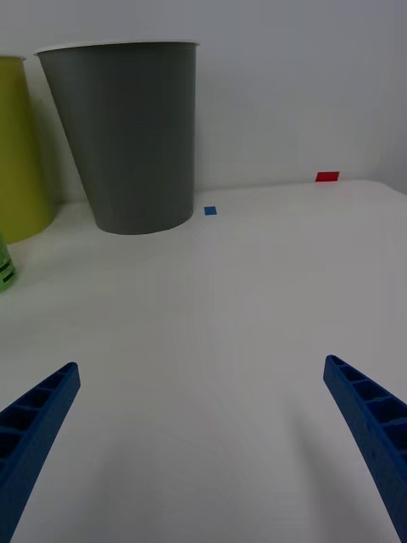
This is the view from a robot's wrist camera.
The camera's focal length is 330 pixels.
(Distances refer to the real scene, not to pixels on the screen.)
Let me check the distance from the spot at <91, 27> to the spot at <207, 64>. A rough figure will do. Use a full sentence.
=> The spot at <91, 27> and the spot at <207, 64> are 18 centimeters apart.
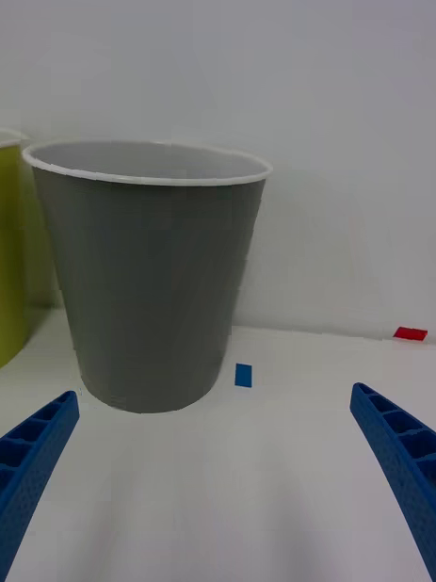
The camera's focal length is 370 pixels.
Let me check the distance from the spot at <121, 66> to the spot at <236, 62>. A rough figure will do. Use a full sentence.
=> The spot at <121, 66> and the spot at <236, 62> are 12 centimeters apart.
